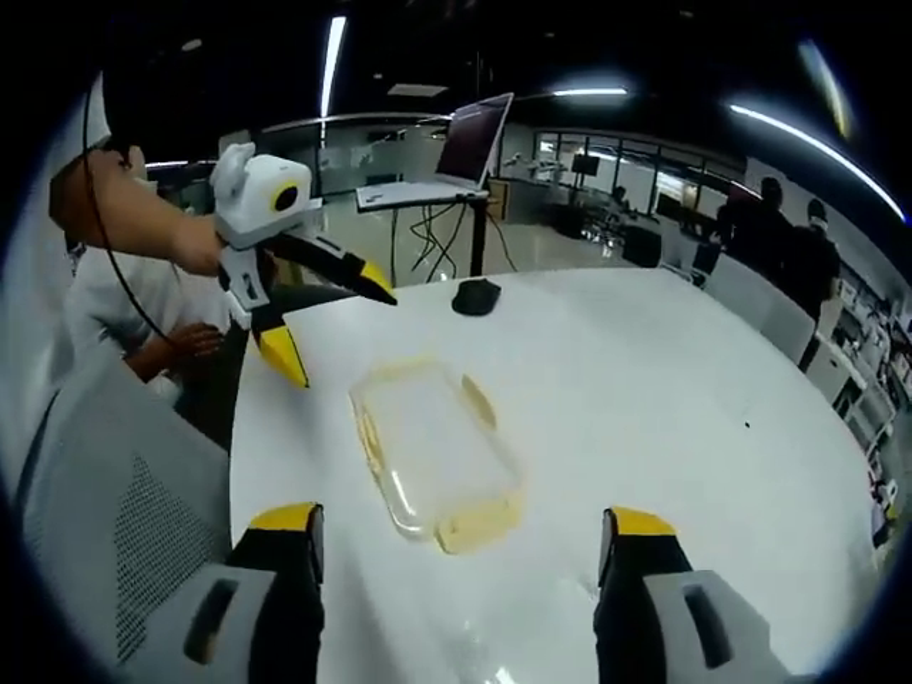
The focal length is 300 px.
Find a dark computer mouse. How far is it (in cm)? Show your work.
Position in the image: (476, 298)
Edge pixels: (457, 289), (494, 306)
Size in pixels = √((494 − 457)² + (306 − 289)²) = 41 px
Real size ≈ 5.9 cm
Depth = focal length × real size / size in pixels = 300 × 5.9 / 41 = 43.2 cm
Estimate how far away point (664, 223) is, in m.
1.559
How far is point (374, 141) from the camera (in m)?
3.955
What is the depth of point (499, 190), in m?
3.726
